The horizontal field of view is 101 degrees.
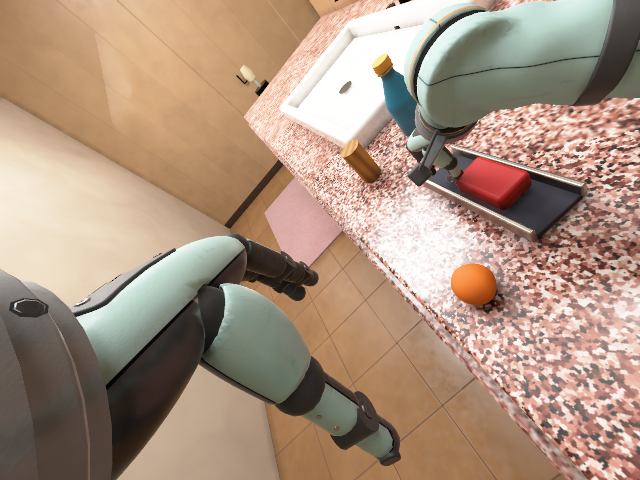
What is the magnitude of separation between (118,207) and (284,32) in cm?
220.5

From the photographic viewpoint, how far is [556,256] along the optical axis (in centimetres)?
30.3

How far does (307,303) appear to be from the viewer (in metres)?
1.800

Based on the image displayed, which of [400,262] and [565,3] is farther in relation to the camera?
[400,262]

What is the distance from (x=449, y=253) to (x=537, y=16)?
27.5 cm

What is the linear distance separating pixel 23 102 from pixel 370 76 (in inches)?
117.95

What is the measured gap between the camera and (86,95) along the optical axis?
2.308 meters

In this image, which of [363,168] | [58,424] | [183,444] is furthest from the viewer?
[183,444]

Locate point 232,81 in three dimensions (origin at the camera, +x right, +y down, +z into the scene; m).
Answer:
(-0.864, -1.565, 2.635)

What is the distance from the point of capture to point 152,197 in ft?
8.587

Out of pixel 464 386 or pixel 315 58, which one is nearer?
pixel 464 386

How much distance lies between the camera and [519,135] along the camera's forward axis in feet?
1.329

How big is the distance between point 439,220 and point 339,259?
1.382 m

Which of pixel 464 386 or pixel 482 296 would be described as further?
pixel 464 386

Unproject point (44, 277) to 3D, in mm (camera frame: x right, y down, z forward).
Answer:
(-1315, 179, 1274)

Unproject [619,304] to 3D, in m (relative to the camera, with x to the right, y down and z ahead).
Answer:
(0.284, 0.061, 0.253)

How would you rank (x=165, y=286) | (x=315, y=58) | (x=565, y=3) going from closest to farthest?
(x=165, y=286) → (x=565, y=3) → (x=315, y=58)

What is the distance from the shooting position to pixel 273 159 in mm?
3166

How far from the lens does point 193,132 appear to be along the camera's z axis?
2734 mm

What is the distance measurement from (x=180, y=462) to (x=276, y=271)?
4.619 feet

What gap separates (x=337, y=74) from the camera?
1031mm

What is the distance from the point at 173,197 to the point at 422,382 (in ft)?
9.684

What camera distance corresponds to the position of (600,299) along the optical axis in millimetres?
263
